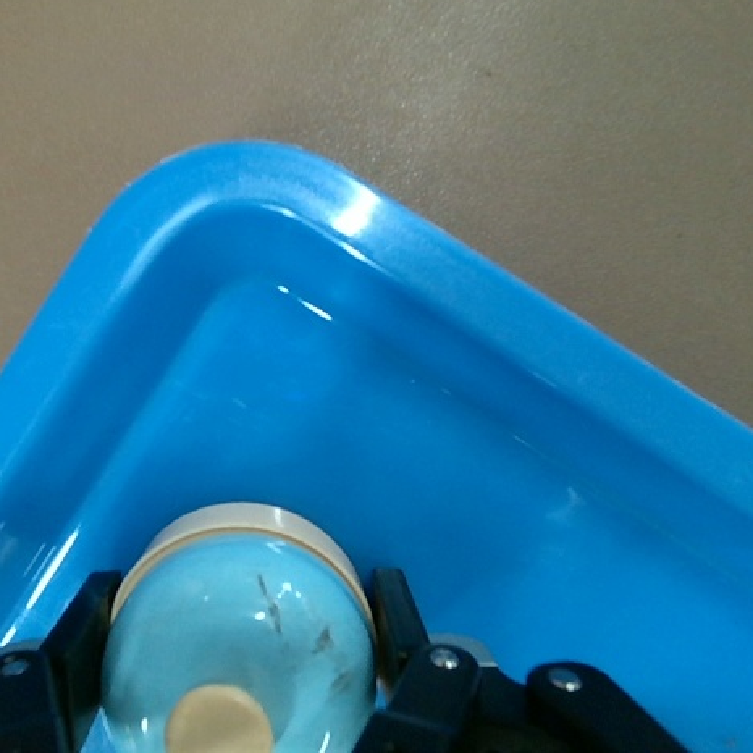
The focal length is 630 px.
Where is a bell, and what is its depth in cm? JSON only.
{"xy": [238, 637], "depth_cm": 11.7}
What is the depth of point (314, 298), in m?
0.154
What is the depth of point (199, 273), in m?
0.144
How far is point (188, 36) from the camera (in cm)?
16.2
